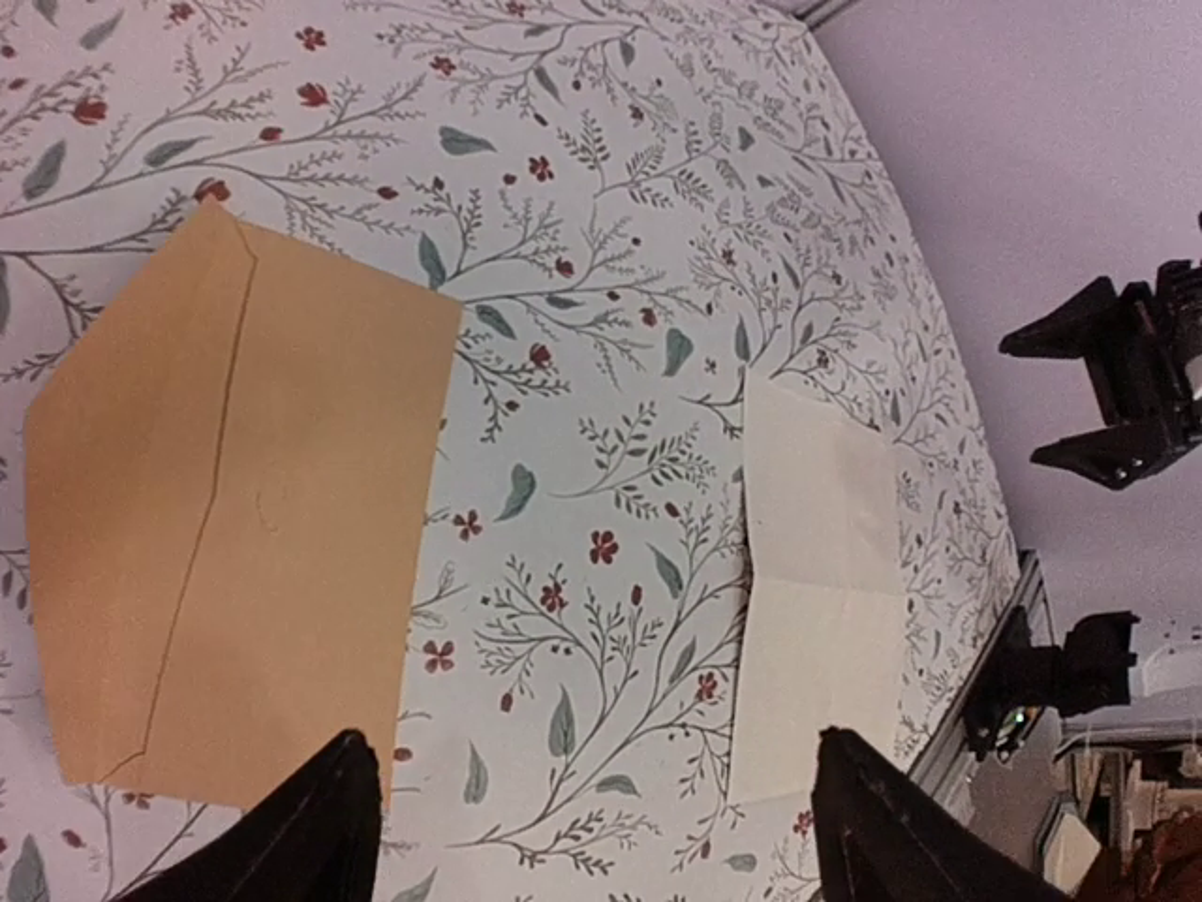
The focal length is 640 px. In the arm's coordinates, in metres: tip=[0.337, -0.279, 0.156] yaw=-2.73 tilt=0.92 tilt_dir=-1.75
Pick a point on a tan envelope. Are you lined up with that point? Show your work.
Tan envelope: at (231, 440)
Where the gripper would land if lowered vertically: (348, 675)
Gap right in the image ≈ -0.050 m
Gap up in the image ≈ 0.082 m
Image right, in the arm's axes = (cos(yaw), sin(yaw)) = (cos(-2.73), sin(-2.73)) = (-0.916, -0.400)
Image up, in the arm's axes = (-sin(yaw), cos(yaw)) = (0.400, -0.916)
Move = gap right × image right + gap up × image up = -0.050 × (-0.916, -0.400) + 0.082 × (0.400, -0.916) = (0.079, -0.055) m
Goal = tip + move = (0.337, -0.279) + (0.079, -0.055) = (0.416, -0.334) m
Distance to move = √(0.079² + (-0.055)²) = 0.096 m
Lined up (within 0.02 m)? 0.096 ≥ 0.02, so no
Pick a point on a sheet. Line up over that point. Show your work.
Sheet: at (678, 220)
Where the gripper would land if lowered vertically: (348, 675)
Gap right in the image ≈ 0.174 m
Gap up in the image ≈ 0.261 m
Image right, in the arm's axes = (cos(yaw), sin(yaw)) = (cos(-2.73), sin(-2.73)) = (-0.916, -0.400)
Image up, in the arm's axes = (-sin(yaw), cos(yaw)) = (0.400, -0.916)
Move = gap right × image right + gap up × image up = 0.174 × (-0.916, -0.400) + 0.261 × (0.400, -0.916) = (-0.055, -0.309) m
Goal = tip + move = (0.337, -0.279) + (-0.055, -0.309) = (0.282, -0.588) m
Distance to move = √((-0.055)² + (-0.309)²) = 0.314 m
Already lined up (within 0.02 m)? 0.314 ≥ 0.02, so no
